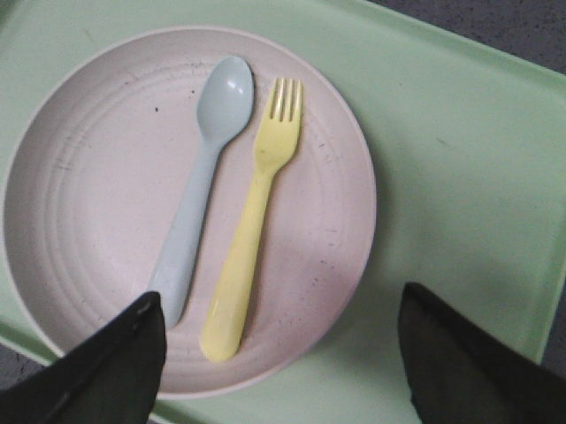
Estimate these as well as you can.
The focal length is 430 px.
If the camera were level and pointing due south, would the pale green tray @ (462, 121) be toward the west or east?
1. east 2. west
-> 2. west
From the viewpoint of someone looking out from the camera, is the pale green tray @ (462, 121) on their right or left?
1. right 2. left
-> 1. right
